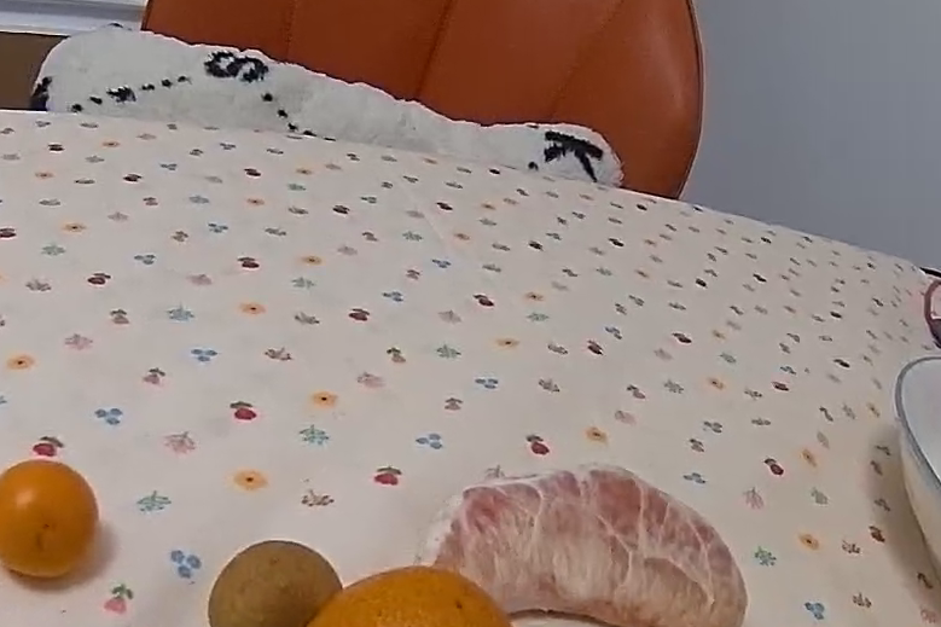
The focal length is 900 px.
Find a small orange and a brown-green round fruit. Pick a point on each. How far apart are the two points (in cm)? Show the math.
Small orange: at (39, 518), depth ≈ 17.5 cm
Brown-green round fruit: at (274, 598), depth ≈ 17.3 cm
Offset across the image ≈ 5.3 cm
Depth offset = 17.5 − 17.3 = 0.2 cm
Straight-line distance = √(offset across the image² + depth offset²) = √(5.3² + 0.2²) = 5.3 cm
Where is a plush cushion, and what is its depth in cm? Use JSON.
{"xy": [326, 103], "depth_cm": 67.5}
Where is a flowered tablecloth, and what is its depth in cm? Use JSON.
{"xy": [61, 314], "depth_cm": 26.4}
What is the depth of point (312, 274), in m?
0.324
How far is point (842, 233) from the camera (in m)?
1.250
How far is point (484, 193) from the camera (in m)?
0.438
